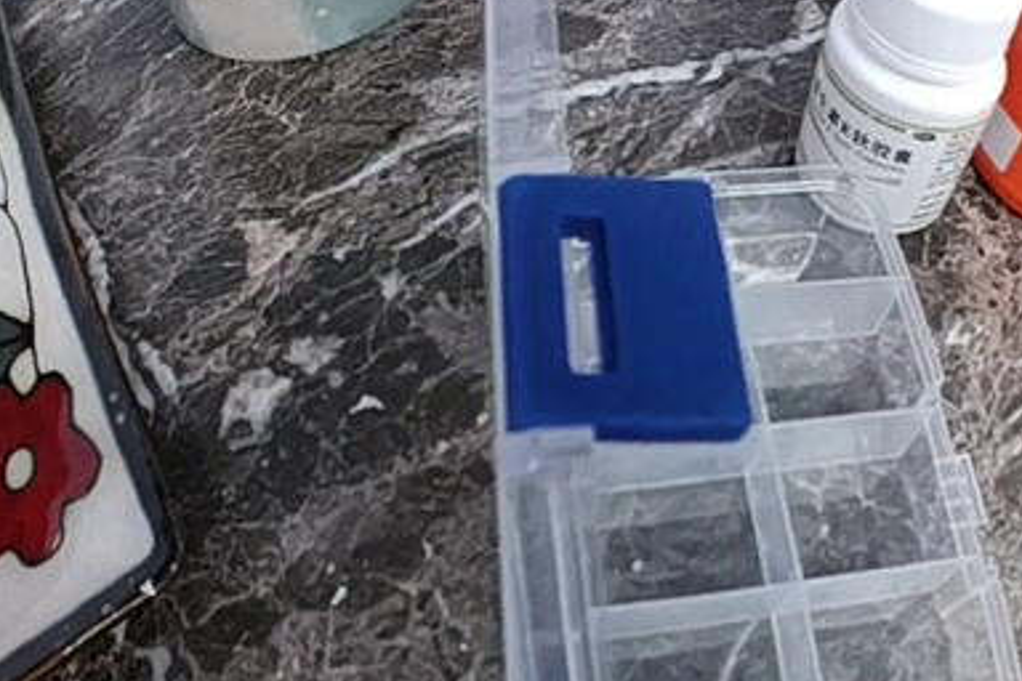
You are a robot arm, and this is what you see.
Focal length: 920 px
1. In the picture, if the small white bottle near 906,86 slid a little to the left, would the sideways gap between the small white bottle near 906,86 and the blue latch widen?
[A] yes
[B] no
[B] no
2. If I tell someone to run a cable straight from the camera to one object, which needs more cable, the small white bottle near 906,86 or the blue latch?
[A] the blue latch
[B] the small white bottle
[B] the small white bottle
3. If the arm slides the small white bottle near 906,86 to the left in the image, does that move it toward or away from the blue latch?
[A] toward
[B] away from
[A] toward
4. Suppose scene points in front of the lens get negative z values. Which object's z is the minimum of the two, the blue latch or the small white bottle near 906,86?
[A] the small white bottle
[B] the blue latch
[A] the small white bottle
